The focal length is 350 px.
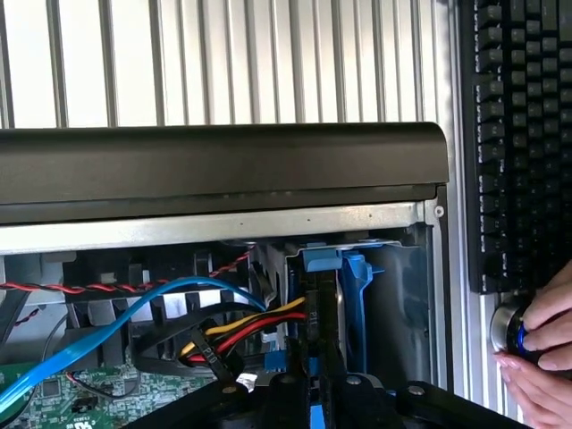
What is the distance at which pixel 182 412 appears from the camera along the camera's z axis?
87 mm

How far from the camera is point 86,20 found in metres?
0.287

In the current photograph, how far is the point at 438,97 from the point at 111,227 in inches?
12.89

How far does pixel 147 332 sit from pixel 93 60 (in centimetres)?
22.9

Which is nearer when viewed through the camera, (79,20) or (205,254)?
(205,254)

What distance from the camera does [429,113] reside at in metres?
0.345

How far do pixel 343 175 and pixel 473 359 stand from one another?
1.044 feet

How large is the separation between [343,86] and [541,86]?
18.9cm

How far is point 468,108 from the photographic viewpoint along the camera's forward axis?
33.8cm

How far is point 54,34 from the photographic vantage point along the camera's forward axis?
28.4 centimetres

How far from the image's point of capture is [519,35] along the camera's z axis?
31.8 centimetres

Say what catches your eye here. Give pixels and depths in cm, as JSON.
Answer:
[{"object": "keyboard", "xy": [514, 134], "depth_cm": 32.2}, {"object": "disk", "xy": [327, 290], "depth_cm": 16.8}]

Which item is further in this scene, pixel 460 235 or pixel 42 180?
pixel 460 235

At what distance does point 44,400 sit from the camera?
10.56 inches

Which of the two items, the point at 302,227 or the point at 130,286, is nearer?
the point at 302,227

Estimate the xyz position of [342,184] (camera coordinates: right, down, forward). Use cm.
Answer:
(2.4, -1.4, 15.0)

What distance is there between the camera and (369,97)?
0.333m

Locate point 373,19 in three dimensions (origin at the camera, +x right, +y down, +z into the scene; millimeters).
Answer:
(83, -190, 332)
